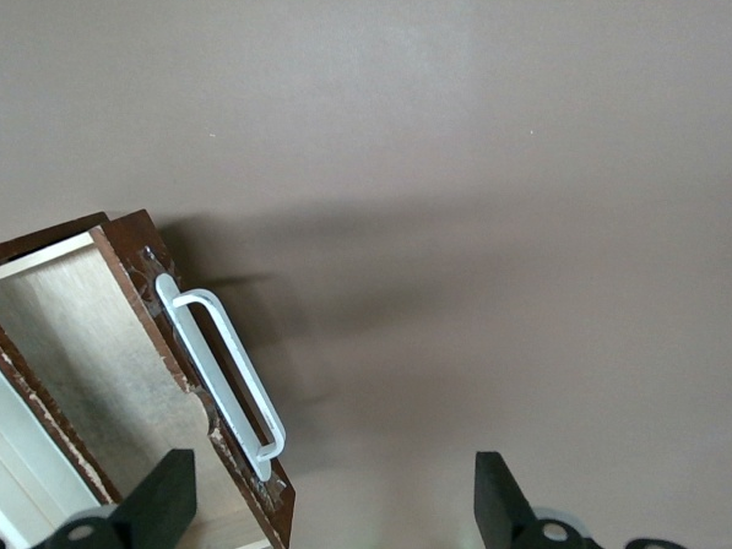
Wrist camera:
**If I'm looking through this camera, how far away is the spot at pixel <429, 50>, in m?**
0.471 m

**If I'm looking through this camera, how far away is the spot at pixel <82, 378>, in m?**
0.443 m

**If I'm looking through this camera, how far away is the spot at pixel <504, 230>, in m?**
0.529 m

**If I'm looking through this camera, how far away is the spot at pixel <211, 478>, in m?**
0.471 m

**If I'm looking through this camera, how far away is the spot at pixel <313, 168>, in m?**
0.507 m

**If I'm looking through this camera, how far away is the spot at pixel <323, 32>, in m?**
0.466 m

